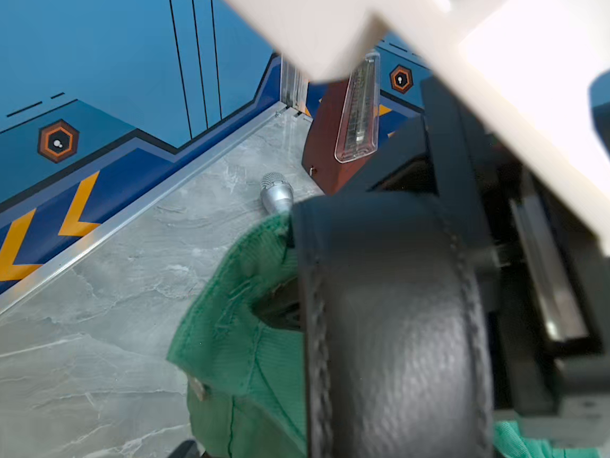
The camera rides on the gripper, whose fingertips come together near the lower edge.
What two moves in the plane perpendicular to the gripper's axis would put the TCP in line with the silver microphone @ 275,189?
left 88 millimeters; down 64 millimeters
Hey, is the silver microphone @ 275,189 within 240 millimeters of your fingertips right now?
no
